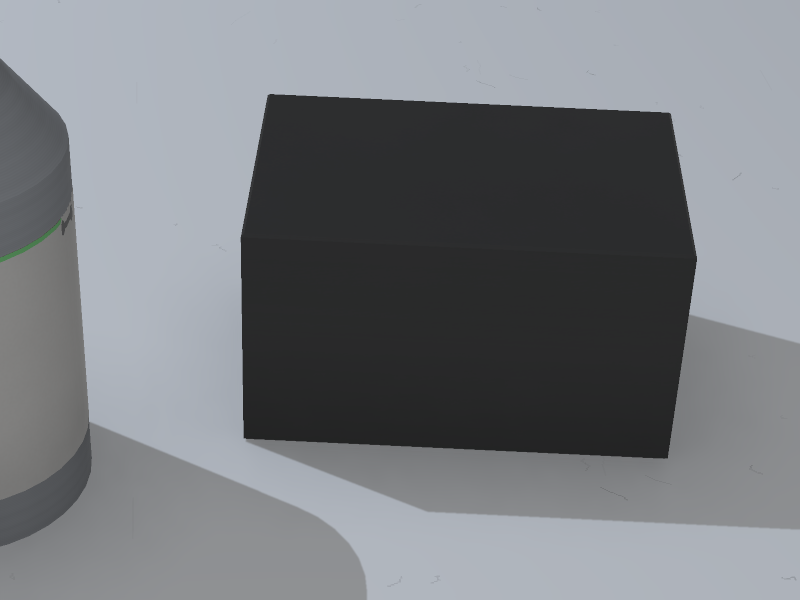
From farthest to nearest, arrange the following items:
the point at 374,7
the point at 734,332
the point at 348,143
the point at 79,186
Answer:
the point at 374,7, the point at 79,186, the point at 734,332, the point at 348,143

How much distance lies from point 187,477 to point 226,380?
4.4cm

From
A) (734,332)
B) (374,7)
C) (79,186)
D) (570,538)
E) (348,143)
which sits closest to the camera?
(570,538)

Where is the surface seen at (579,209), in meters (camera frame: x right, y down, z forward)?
(0.047, -0.024, 0.494)

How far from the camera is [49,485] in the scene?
47.8 cm

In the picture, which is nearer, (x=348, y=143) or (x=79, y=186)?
(x=348, y=143)

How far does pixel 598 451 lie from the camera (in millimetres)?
514

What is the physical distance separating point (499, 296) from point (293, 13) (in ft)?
0.92

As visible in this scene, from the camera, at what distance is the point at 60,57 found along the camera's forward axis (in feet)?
2.29

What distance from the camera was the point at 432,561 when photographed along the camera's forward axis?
47.8 centimetres

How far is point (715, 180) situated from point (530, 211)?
16.6 cm

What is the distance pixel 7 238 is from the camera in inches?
16.99

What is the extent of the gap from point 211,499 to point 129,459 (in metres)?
0.03

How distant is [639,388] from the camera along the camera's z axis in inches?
19.74

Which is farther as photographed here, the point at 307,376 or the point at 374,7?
the point at 374,7

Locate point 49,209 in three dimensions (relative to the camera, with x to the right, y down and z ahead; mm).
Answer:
(-82, -21, 441)

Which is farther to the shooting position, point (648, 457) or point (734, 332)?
point (734, 332)

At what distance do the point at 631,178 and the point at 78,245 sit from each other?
0.606 ft

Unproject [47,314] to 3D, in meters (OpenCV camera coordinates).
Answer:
(-0.084, 0.003, 0.453)

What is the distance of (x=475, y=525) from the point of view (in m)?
0.49

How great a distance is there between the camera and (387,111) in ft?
1.75

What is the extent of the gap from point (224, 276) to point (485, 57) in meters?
0.18

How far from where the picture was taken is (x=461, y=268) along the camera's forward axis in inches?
18.96
